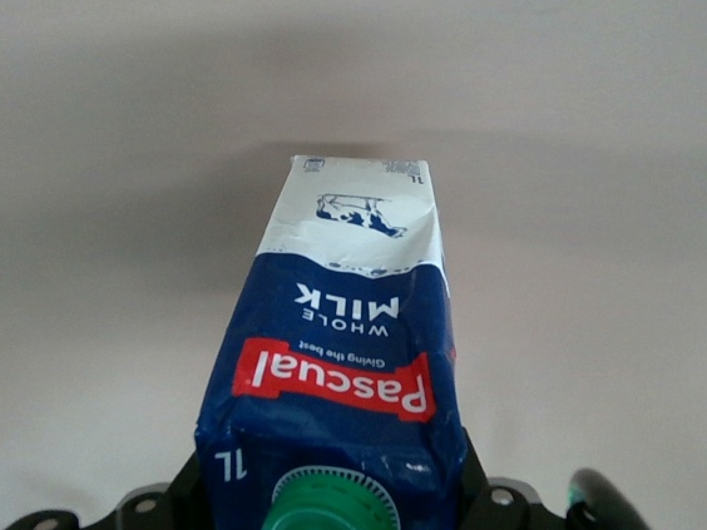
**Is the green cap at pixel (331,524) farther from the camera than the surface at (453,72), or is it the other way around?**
The surface at (453,72).

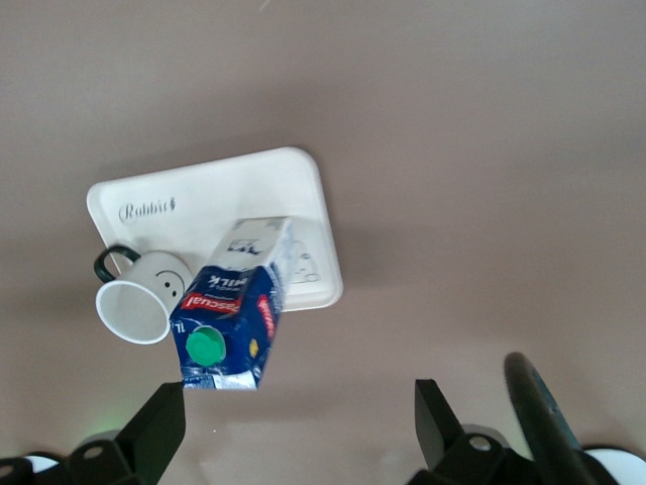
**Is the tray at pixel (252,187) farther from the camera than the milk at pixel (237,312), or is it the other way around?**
The tray.

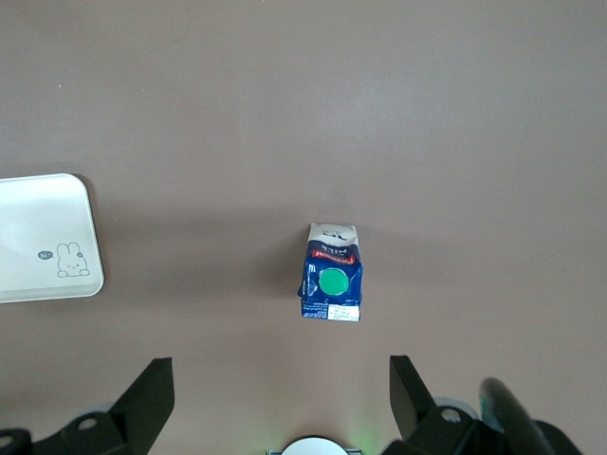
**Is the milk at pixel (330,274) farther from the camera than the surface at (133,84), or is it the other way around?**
The surface at (133,84).

